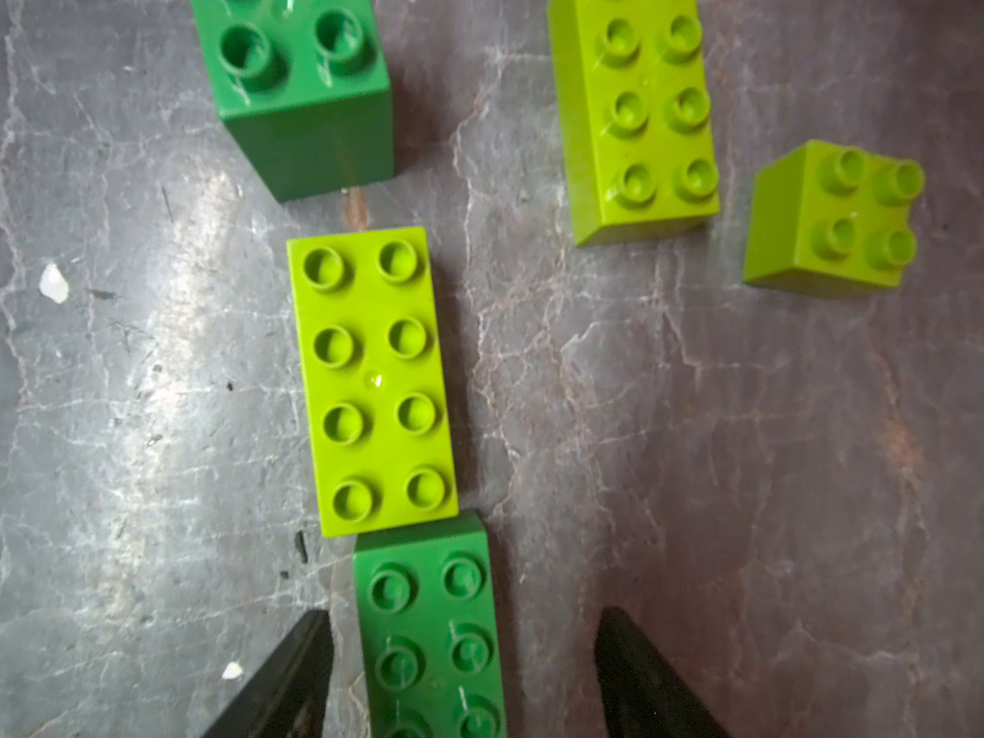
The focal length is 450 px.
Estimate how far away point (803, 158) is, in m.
0.118
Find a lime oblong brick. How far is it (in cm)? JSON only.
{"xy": [375, 379], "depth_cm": 10.4}
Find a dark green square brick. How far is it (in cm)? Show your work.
Pixel: (300, 74)
Endpoints: (215, 102), (385, 64)
Size in the image = √((385 - 215)² + (102 - 64)²) = 174 px
Physical size ≈ 3.2 cm
Distance from the camera = focal length · physical size / size in the image = 450 · 3.2 / 174 = 8.3 cm
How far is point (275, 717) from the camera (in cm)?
7.2
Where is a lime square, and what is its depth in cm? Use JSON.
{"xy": [837, 220], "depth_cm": 11.2}
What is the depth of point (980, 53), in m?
0.145
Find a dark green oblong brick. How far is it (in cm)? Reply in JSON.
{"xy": [434, 658], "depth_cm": 10.7}
